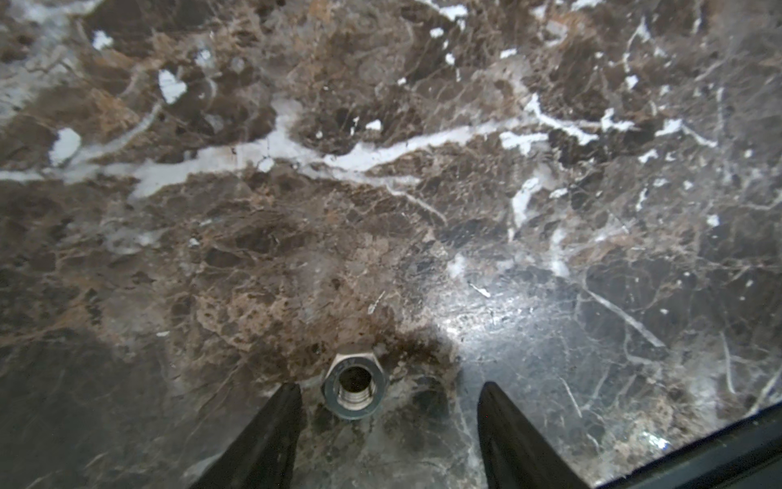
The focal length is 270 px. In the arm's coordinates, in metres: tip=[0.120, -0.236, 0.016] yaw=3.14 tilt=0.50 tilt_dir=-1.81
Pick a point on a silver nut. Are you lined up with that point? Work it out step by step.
Silver nut: at (354, 387)
Going straight down, the gripper lands at: (383, 395)
Offset right in the picture ≈ -0.010 m
Offset up in the picture ≈ 0.000 m
Picture right, in the arm's axes = (cos(yaw), sin(yaw)) = (cos(3.14), sin(3.14)) = (-1.000, 0.002)
Picture up, in the arm's axes = (-sin(yaw), cos(yaw)) = (-0.002, -1.000)
Move = offset right × picture right + offset up × picture up = -0.010 × (-1.000, 0.002) + 0.000 × (-0.002, -1.000) = (0.010, 0.000) m
New position = tip + move = (0.120, -0.236) + (0.010, 0.000) = (0.130, -0.236) m
Length of the move = √(0.010² + 0.000²) = 0.010 m
Lined up (within 0.02 m)? 0.010 < 0.02, so yes
